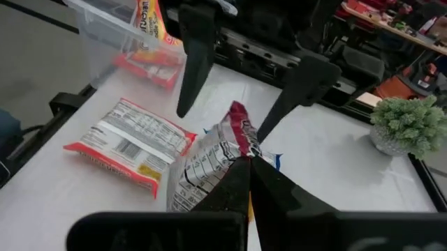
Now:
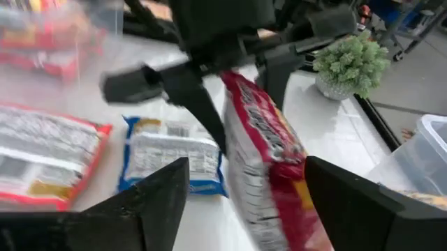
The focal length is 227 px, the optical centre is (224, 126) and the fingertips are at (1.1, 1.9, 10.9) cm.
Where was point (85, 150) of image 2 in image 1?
[175, 149]
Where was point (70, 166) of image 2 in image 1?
[164, 158]
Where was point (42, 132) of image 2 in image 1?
[150, 128]
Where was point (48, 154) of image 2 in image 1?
[153, 146]
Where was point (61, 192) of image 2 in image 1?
[155, 176]
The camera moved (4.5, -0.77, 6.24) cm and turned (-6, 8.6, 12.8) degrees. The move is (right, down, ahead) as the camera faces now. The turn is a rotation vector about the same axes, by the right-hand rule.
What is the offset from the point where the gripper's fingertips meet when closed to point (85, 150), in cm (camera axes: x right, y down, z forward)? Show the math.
Same point in image 1: (175, 149)
Lens distortion: small
With the camera's turn undone = (175, 149) rotated by (6, -8.6, -12.8) degrees = (143, 140)
Shift in x = 143 - 85 = 58 px
Pixels from centre = 143 - 224 = -81 px
Depth = (focal length * move right - pixels from centre * move ahead) / shift = (227 * 4.5 - (-81) * 6.24) / 58 = (1021.5 - (-505.44)) / 58 = 1526.94 / 58 = 26.3 cm
Right of the camera: about -16.3 cm
Down from the camera: about 2.8 cm
From the fingertips = (right, down, depth) - fingertips = (-16.3, 2.8, 26.3) - (1.1, 1.9, 10.9) = (-17.4, 0.9, 15.4) cm
If I closed now, would that point be between the fingertips? no
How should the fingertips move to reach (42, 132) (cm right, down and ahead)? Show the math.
Same point in image 1: (150, 128)
Lens distortion: small
With the camera's turn undone = (150, 128) rotated by (6, -8.6, -12.8) degrees = (110, 125)
Shift in x = 110 - 42 = 68 px
Pixels from centre = 110 - 224 = -114 px
Depth = (focal length * move right - pixels from centre * move ahead) / shift = (227 * 4.5 - (-114) * 6.24) / 68 = (1021.5 - (-711.36)) / 68 = 1732.86 / 68 = 25.5 cm
Right of the camera: about -20.7 cm
Down from the camera: about 0.7 cm
From the fingertips = (right, down, depth) - fingertips = (-20.7, 0.7, 25.5) - (1.1, 1.9, 10.9) = (-21.8, -1.2, 14.6) cm
If I closed now, would that point be between the fingertips? no
